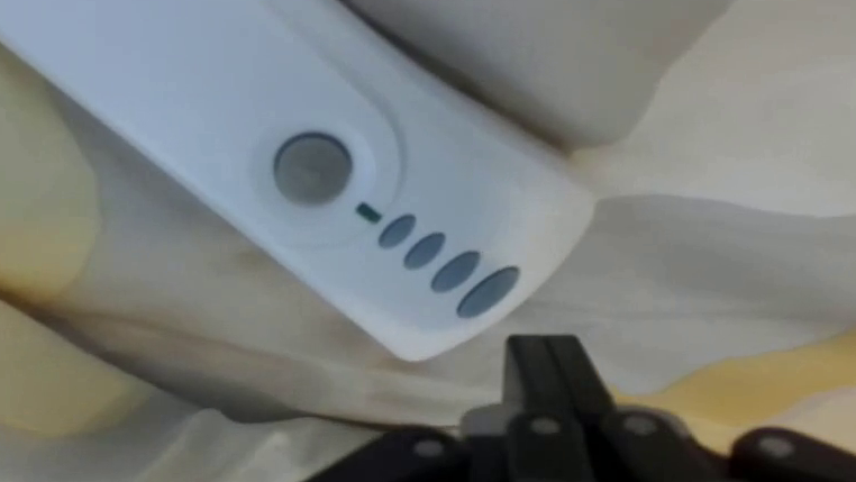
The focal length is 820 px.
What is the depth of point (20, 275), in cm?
18.1
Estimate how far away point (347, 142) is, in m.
0.155
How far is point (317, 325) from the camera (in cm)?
20.4
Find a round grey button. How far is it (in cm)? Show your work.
Pixel: (312, 169)
Endpoints: (273, 169), (352, 169)
Size in pixels = 352 - 273 = 79 px
True size ≈ 1.5 cm
Depth = focal length × true size / size in pixels = 820 × 1.5 / 79 = 15.6 cm
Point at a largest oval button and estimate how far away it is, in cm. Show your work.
Pixel: (490, 291)
Endpoints: (460, 316), (517, 269)
Size in pixels = √((517 - 460)² + (316 - 269)²) = 74 px
True size ≈ 1.7 cm
Depth = focal length × true size / size in pixels = 820 × 1.7 / 74 = 18.8 cm
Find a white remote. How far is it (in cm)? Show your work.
Pixel: (158, 52)
Endpoints: (187, 189), (336, 0)
Size in pixels = √((336 - 187)² + (189 - 0)²) = 241 px
True size ≈ 4.5 cm
Depth = focal length × true size / size in pixels = 820 × 4.5 / 241 = 15.3 cm
